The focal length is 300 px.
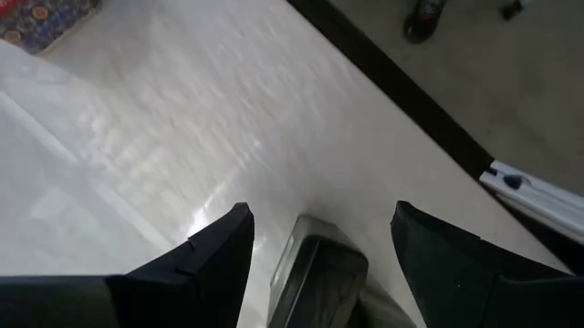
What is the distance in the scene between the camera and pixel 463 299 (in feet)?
0.219

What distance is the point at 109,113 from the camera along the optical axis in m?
0.216

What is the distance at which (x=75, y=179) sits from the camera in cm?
21.2

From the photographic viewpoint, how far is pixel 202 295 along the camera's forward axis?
61 millimetres

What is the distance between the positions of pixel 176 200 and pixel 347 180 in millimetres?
127

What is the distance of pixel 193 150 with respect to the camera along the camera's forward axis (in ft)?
0.716

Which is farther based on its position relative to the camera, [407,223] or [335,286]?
[335,286]

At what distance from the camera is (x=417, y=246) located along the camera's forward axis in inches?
3.36

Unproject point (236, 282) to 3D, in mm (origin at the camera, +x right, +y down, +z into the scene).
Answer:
(-16, 33, 84)

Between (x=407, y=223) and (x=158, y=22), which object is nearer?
(x=407, y=223)

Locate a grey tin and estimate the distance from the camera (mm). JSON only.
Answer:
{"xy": [314, 282], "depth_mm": 135}

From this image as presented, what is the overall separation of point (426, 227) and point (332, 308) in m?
0.076

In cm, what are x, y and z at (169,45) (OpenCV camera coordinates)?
(-9.4, -9.3, 22.1)

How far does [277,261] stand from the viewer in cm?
21.9

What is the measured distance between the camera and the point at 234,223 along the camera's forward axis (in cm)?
8.6

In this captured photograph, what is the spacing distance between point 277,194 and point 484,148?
17.1cm

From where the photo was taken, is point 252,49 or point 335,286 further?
point 252,49

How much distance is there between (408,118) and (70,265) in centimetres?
27.4
